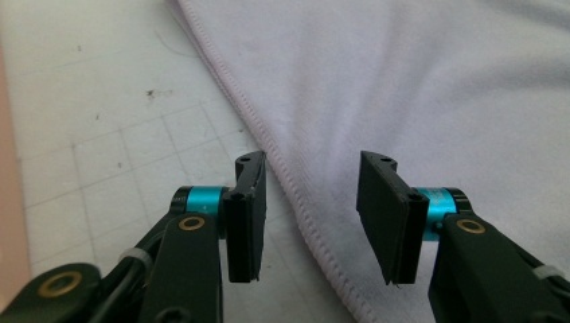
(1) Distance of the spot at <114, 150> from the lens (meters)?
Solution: I'd estimate 0.129 m.
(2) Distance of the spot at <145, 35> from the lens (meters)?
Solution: I'd estimate 0.176 m.
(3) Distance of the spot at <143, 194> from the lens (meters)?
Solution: I'd estimate 0.119 m.
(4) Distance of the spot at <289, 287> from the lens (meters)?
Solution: I'd estimate 0.104 m.
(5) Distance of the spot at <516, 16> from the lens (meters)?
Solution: I'd estimate 0.230 m.
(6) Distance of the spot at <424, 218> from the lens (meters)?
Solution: I'd estimate 0.071 m.
